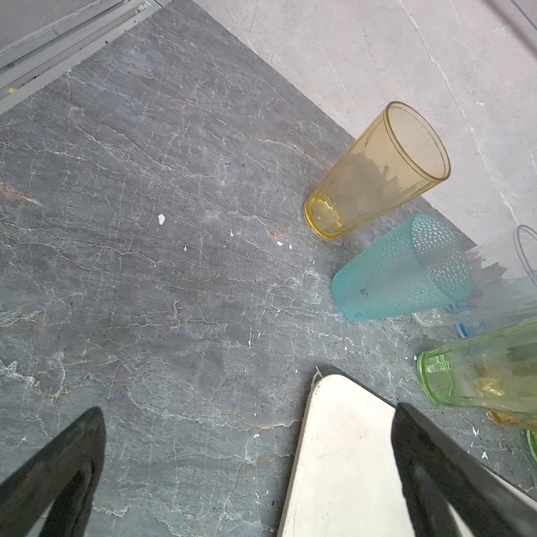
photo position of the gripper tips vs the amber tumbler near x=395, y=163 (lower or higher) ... Lower
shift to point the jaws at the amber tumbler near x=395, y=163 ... 5.0 in right, 1.5 in up
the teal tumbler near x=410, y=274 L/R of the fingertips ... Right
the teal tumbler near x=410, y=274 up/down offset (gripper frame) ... 1.5 in down
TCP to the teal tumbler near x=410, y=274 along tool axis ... 6.2 in
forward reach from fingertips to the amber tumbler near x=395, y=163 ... 8.1 in
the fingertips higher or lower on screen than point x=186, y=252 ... Lower
